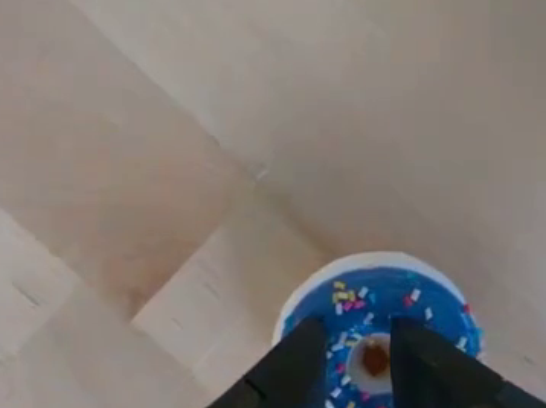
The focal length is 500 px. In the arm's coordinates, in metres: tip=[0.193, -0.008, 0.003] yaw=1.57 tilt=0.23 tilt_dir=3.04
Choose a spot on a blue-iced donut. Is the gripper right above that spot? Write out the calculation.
Blue-iced donut: at (380, 363)
Where the gripper would land: (364, 346)
Error right in the picture ≈ 0.003 m
Error up in the picture ≈ -0.003 m
Picture right, in the arm's axes = (cos(yaw), sin(yaw)) = (cos(1.57), sin(1.57)) = (0.001, 1.000)
Picture up, in the arm's axes = (-sin(yaw), cos(yaw)) = (-1.000, 0.001)
Move = error right × picture right + error up × picture up = 0.003 × (0.001, 1.000) + (-0.003) × (-1.000, 0.001) = (0.003, 0.003) m
Goal = tip + move = (0.193, -0.008) + (0.003, 0.003) = (0.196, -0.005) m
Distance to move = √(0.003² + 0.003²) = 0.004 m
Lined up (within 0.02 m)? 0.004 < 0.02, so yes
